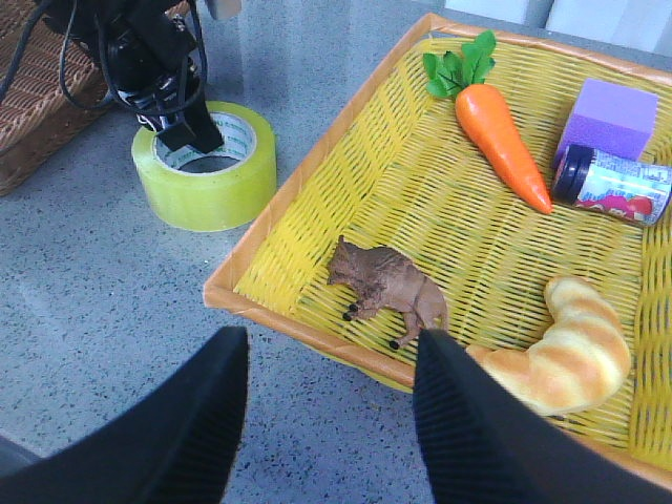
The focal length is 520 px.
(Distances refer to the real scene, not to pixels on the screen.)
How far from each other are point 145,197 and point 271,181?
107 mm

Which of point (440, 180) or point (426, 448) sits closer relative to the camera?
point (426, 448)

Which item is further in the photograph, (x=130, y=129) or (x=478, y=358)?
(x=130, y=129)

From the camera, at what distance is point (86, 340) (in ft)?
1.14

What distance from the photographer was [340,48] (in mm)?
591

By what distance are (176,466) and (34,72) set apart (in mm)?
547

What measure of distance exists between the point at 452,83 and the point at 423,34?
2.12 inches

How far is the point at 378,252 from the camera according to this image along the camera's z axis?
35.3cm

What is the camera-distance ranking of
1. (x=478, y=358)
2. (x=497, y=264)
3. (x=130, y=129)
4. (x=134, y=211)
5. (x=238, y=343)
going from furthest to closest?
(x=130, y=129), (x=134, y=211), (x=497, y=264), (x=478, y=358), (x=238, y=343)

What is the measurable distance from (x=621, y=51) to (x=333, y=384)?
53.8 cm

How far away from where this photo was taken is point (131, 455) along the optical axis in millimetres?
65

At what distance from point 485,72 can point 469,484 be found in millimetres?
491

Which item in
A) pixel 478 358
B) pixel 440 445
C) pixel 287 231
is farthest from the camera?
pixel 287 231

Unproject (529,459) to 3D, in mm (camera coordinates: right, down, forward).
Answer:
(25, 28, 67)

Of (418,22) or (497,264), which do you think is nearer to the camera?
(497,264)

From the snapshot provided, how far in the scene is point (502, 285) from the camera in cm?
37.5

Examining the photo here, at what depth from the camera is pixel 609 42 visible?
626 mm

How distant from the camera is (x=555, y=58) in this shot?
1.584ft

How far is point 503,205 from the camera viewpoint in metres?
0.43

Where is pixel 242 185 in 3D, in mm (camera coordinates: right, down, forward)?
(-69, -42, 394)

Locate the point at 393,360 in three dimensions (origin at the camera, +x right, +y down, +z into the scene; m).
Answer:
(0.030, 0.059, 0.255)

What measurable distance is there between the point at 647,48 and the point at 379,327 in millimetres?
518

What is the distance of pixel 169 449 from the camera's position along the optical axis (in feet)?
0.22
